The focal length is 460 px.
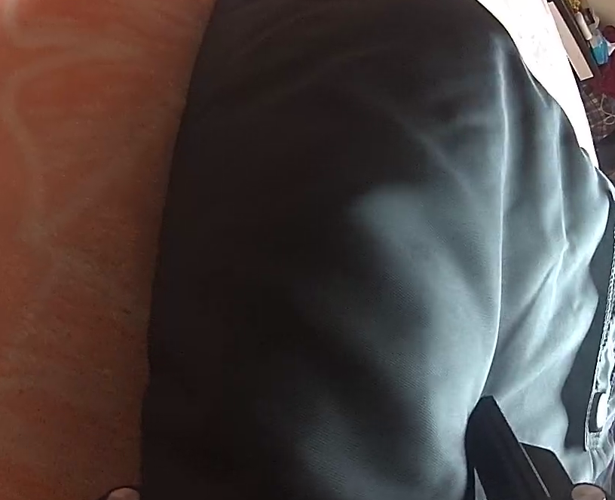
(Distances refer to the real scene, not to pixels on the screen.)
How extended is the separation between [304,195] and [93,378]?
0.243ft

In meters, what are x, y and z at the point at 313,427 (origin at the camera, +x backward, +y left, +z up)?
(-0.073, -0.001, -0.029)

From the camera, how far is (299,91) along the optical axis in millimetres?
107

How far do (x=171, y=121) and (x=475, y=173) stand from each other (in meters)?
0.098

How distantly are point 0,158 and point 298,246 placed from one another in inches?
3.43

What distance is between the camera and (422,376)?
0.084 metres

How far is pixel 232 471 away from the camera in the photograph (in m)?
0.071

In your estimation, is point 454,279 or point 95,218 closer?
point 454,279

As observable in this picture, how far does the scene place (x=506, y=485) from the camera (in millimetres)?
78

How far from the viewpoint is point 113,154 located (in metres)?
0.129

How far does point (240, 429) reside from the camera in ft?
0.243

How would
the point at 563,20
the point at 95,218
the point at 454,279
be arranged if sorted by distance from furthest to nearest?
the point at 563,20 > the point at 95,218 > the point at 454,279

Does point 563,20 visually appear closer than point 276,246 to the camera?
No

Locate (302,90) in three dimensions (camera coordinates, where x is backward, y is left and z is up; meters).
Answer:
(-0.107, 0.002, 0.038)

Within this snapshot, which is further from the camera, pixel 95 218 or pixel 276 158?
pixel 95 218

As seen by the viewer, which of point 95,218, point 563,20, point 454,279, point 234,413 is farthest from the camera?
point 563,20

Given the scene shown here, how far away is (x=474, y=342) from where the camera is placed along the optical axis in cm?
9.7

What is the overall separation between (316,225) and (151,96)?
0.090 metres

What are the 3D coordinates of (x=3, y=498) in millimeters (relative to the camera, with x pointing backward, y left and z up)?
(-83, 77, -58)

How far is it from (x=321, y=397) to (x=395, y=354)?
16 mm

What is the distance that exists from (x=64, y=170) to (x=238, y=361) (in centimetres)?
8.0

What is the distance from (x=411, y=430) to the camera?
79 millimetres

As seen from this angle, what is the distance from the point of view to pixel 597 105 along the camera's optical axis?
182.9 centimetres
